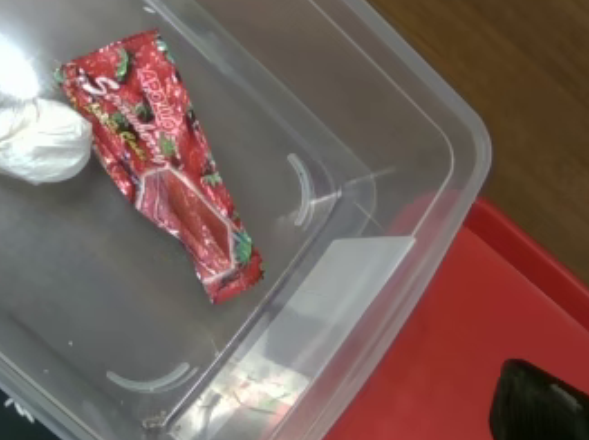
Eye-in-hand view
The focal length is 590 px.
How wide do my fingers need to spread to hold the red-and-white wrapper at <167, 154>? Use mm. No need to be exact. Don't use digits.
forty-five millimetres
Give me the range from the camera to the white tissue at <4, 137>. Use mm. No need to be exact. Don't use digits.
two hundred forty-seven millimetres
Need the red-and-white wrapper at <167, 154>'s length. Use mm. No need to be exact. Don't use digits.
one hundred thirty-six millimetres
